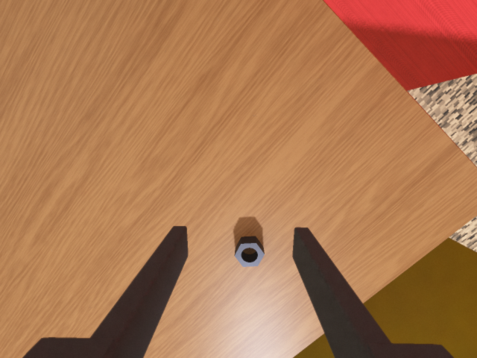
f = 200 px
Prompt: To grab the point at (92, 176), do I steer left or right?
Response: Left.

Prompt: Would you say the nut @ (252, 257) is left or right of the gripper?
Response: Right.

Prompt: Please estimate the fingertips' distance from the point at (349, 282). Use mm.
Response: Roughly 235 mm.

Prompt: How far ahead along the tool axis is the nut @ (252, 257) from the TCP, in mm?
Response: Roughly 124 mm.

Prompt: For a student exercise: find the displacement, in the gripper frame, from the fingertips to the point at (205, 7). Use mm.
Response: Left 36 mm, then up 186 mm, then forward 127 mm.

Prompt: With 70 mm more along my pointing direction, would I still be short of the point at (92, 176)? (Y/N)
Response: Y.

